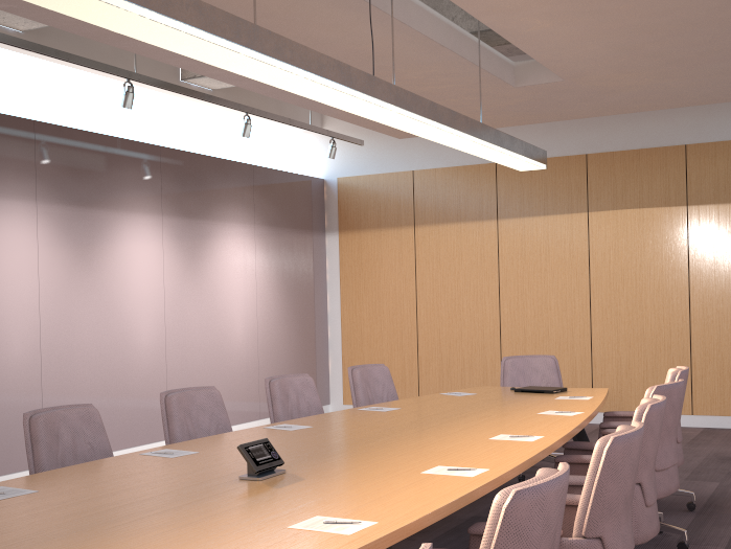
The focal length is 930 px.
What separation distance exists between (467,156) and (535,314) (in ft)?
6.77

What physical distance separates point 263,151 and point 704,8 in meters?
6.88

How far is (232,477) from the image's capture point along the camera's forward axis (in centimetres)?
373

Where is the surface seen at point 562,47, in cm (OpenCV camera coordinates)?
(131, -151, 616)

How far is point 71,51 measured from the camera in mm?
8378

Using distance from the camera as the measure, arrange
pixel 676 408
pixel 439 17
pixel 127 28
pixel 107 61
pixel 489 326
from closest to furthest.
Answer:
pixel 127 28, pixel 676 408, pixel 439 17, pixel 107 61, pixel 489 326

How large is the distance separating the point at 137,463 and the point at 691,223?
24.3 ft

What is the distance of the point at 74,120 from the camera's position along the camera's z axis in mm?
8807

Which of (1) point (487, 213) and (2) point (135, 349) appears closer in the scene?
(2) point (135, 349)

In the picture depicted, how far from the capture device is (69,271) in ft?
27.0

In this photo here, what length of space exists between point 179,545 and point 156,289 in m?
6.70

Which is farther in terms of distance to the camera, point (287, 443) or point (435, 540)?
point (435, 540)

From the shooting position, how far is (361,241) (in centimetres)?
1177

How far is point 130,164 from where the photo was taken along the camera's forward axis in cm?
894

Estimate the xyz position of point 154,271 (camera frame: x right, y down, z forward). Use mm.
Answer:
(-2059, -28, 9170)

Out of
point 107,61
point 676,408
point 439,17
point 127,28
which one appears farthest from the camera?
point 107,61

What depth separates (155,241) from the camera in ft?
30.2

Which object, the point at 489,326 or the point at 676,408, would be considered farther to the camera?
the point at 489,326

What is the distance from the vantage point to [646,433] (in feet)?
13.4

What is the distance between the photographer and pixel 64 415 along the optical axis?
469 cm

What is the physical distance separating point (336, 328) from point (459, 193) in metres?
2.39

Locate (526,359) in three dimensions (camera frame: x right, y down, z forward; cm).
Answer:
(135, 71, 772)

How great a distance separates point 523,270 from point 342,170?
2753mm
